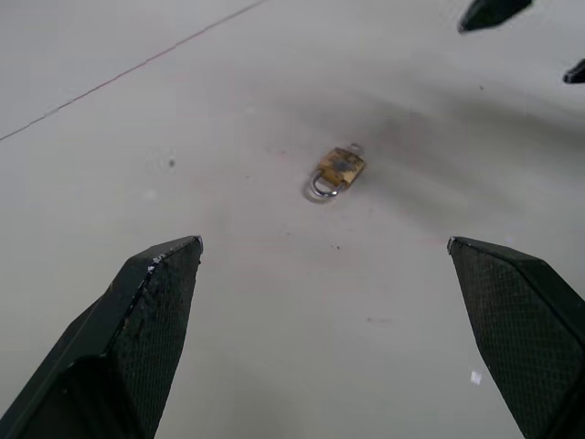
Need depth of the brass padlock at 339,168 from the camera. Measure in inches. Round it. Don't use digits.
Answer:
Nine inches
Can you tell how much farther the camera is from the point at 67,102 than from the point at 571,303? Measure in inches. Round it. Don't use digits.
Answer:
Eight inches
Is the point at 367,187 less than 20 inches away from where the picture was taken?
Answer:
Yes
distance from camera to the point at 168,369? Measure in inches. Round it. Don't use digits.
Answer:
Three inches
